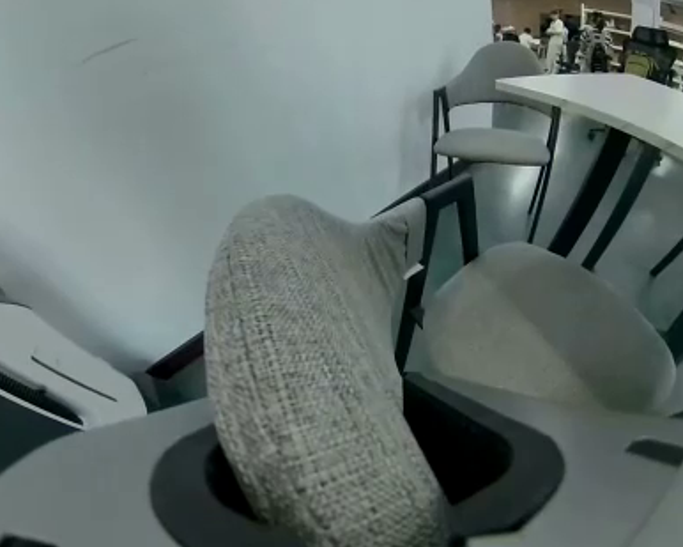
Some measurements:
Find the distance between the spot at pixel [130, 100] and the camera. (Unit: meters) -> 0.475
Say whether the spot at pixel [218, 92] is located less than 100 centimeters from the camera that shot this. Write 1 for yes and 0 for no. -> 1
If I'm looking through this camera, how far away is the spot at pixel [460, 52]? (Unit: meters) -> 1.042
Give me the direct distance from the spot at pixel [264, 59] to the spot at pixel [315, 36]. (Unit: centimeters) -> 19.9
